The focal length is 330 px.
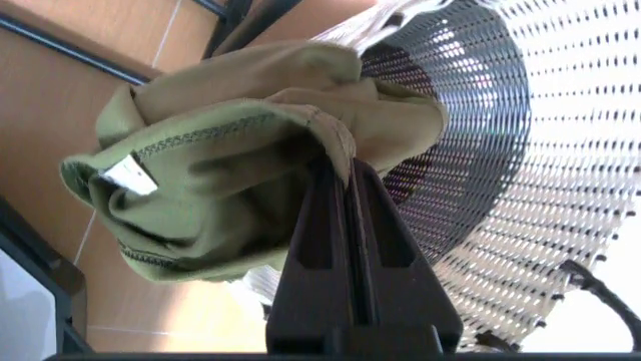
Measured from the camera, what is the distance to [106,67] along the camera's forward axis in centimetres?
45.7

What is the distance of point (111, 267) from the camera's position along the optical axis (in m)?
0.526

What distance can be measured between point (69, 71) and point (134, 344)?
452 millimetres

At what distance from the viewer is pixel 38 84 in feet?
1.416

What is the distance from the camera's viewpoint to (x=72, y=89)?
0.450 meters

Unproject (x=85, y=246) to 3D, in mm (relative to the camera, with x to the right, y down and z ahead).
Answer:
(-359, 100, 502)

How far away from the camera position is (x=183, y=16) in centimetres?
49.0

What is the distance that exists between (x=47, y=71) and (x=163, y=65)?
144 millimetres

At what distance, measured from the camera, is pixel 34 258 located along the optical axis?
0.310 meters

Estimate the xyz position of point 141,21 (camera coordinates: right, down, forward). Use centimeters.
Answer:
(-25.4, -23.0, 46.7)

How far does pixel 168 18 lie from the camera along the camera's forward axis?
0.482 metres

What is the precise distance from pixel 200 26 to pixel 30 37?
214 millimetres

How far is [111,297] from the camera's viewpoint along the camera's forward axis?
21.02 inches

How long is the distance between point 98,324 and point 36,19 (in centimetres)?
45.5

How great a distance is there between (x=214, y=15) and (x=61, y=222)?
0.386 metres

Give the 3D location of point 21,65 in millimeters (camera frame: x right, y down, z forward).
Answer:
(-382, -149, 418)

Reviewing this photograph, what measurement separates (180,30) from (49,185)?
0.294 m

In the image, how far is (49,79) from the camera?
0.435 m
